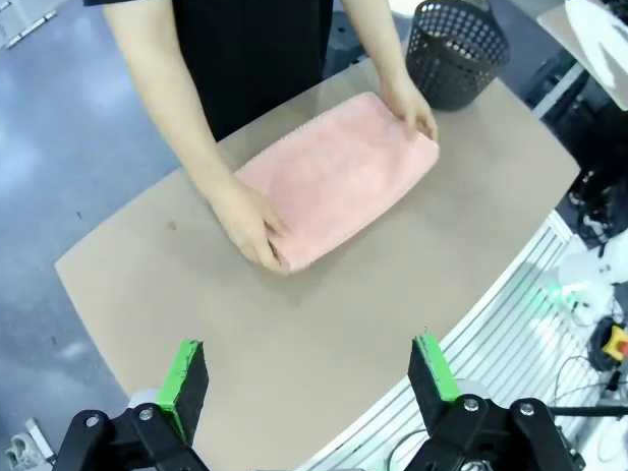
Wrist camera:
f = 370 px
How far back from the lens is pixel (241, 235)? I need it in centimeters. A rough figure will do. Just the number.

57

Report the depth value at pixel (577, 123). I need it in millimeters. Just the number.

2183

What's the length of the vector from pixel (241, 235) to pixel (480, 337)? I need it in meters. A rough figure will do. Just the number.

0.62

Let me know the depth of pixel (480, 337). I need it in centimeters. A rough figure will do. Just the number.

81

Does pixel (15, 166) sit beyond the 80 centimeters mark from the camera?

Yes

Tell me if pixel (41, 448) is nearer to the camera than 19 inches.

No

